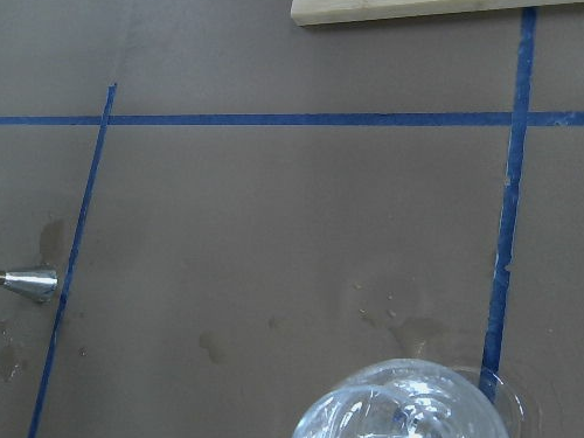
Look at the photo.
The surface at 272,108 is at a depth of 19 in.
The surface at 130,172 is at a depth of 21 in.
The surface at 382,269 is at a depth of 16 in.
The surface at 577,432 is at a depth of 13 in.
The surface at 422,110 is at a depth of 16 in.
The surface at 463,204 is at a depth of 15 in.
